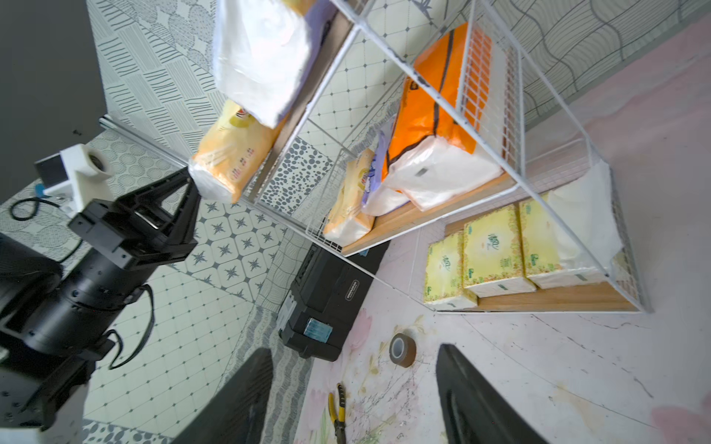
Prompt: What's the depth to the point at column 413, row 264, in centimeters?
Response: About 65.5cm.

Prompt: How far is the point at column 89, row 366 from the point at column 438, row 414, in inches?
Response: It comes to 19.1in.

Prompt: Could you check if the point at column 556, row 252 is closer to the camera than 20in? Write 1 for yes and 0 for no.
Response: 1

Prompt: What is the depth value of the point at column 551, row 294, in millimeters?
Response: Approximately 346mm.

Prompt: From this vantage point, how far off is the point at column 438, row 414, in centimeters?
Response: The depth is 41.6cm.

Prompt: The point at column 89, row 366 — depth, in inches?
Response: Roughly 11.0in from the viewpoint.

